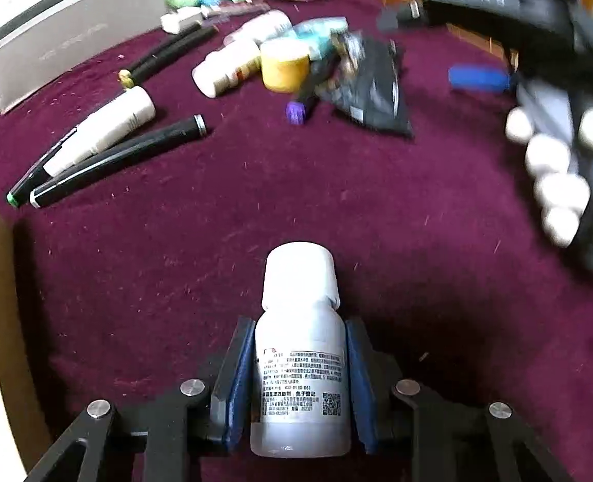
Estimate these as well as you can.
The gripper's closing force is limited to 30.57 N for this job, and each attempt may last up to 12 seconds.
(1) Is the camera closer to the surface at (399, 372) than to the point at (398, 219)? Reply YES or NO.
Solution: YES
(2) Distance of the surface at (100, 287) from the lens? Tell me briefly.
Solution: Approximately 14.9cm.
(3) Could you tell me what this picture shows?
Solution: A black gripper with blue pads is around a small white bottle over a dark purple cloth, with pens and other small items scattered further back.
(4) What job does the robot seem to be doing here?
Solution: It seems to be picking up or placing a small bottle.
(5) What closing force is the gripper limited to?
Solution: The closing force is limited to 30.57 N.
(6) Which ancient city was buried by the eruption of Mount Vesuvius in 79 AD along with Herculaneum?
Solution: Pompeii was buried by that eruption.
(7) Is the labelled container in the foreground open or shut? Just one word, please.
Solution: Shut
